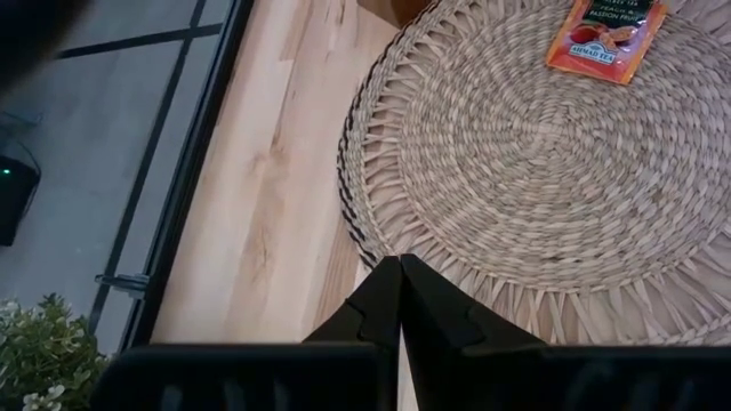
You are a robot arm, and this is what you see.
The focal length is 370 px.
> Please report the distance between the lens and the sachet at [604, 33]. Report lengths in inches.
~11.6 in
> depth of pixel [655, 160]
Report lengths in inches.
~10.2 in
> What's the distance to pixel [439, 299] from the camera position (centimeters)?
~7.6 cm
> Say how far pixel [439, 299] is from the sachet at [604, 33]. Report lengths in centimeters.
~32.4 cm
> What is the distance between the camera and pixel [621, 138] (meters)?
~0.272 m
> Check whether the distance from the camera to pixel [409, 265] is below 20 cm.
yes
